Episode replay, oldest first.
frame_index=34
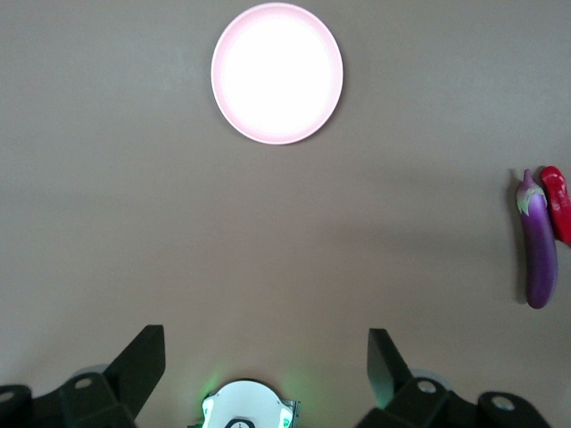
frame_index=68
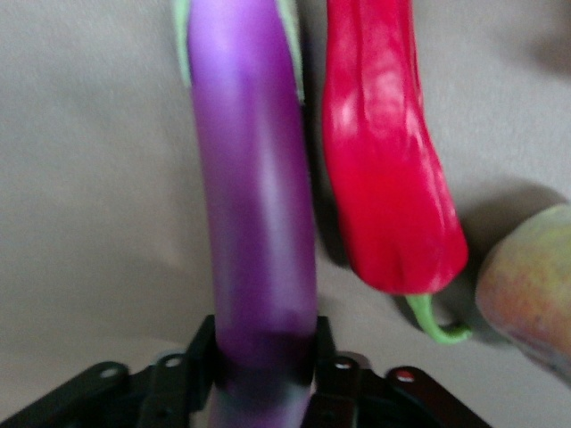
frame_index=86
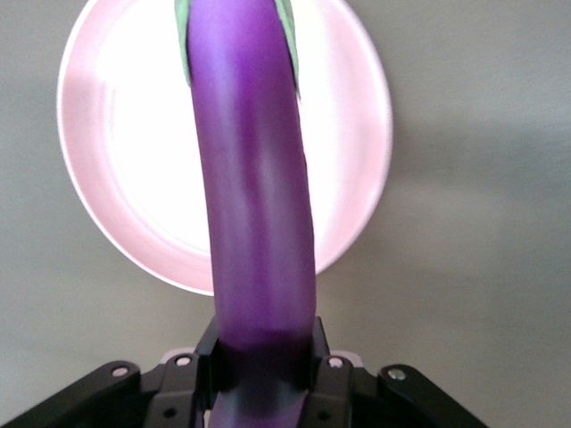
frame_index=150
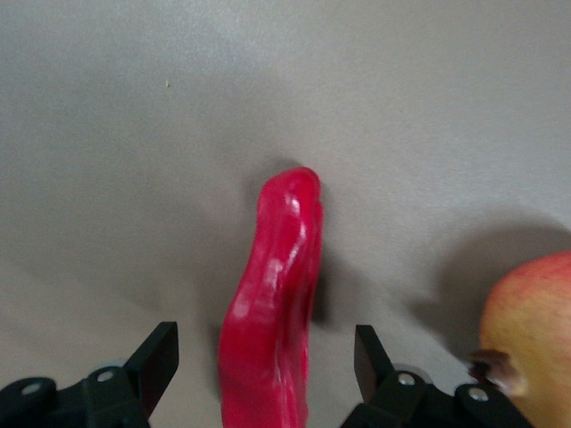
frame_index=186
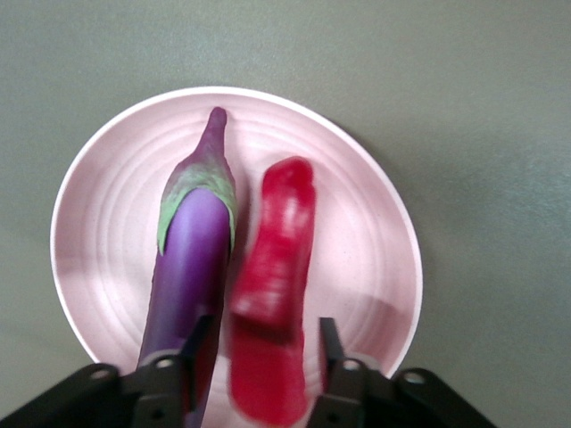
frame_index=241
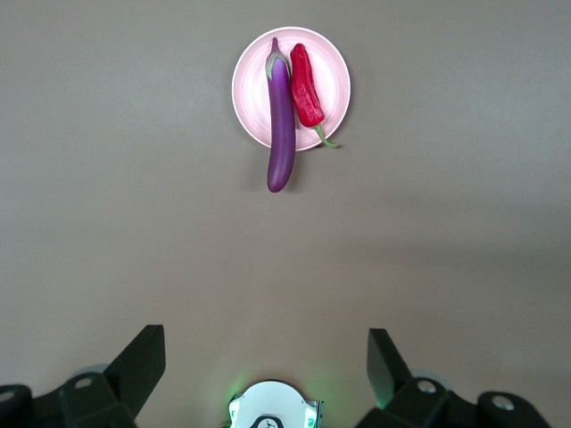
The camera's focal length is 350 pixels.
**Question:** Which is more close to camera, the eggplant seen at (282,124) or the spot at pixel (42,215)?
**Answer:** eggplant seen at (282,124)

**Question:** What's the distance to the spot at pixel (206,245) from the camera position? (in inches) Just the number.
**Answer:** 26.5

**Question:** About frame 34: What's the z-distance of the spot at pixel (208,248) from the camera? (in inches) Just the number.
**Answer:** 24.8

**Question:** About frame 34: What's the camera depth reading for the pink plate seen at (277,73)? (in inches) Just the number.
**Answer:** 20.9

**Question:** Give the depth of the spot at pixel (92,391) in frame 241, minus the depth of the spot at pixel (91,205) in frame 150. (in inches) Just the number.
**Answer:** -2.7

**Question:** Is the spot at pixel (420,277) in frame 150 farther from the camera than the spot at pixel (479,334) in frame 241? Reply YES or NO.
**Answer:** NO

